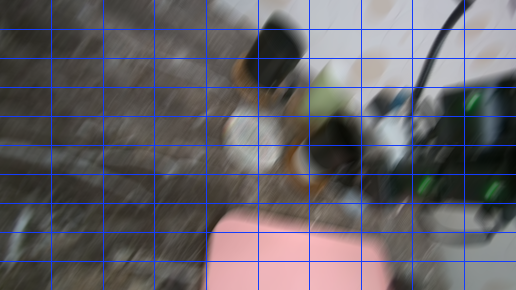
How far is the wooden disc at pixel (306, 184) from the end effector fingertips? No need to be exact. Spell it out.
twelve inches
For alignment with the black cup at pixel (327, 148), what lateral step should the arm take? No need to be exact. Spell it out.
right: three inches
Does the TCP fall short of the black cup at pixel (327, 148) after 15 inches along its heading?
nope
